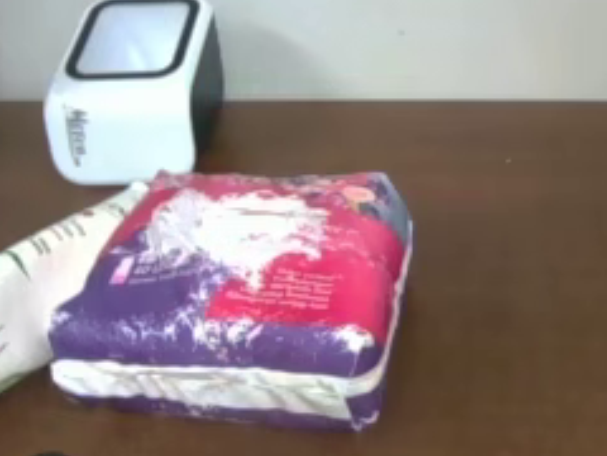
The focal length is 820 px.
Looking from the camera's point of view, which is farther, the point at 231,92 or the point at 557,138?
the point at 231,92

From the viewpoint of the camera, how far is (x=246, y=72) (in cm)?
65.2

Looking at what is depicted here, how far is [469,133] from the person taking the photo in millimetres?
568

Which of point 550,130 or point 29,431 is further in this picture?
point 550,130

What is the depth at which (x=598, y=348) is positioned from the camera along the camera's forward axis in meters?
0.361

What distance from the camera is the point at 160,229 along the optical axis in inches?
14.92

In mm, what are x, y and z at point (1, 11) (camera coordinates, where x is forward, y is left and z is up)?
(675, 222, 165)

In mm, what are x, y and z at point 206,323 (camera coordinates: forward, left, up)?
(329, 35, -36)

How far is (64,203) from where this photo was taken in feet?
1.793

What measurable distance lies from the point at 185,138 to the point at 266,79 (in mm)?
140

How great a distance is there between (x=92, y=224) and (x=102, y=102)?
5.01 inches

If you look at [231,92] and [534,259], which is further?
[231,92]

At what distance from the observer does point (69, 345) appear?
353 mm

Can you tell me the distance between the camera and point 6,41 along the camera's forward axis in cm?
68.8

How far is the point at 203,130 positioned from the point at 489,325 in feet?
0.864

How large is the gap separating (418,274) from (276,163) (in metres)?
0.167

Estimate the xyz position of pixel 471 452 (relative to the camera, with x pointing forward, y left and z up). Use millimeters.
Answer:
(323, -67, -89)

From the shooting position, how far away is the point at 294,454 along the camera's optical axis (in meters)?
0.338

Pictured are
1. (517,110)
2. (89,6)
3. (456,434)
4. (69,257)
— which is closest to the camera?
(456,434)

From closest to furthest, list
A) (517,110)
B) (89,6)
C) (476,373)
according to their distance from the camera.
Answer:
(476,373), (517,110), (89,6)

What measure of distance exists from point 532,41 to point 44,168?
349 millimetres

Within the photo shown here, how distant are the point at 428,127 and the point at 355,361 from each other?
0.304 m

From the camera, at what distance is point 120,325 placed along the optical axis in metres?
0.343
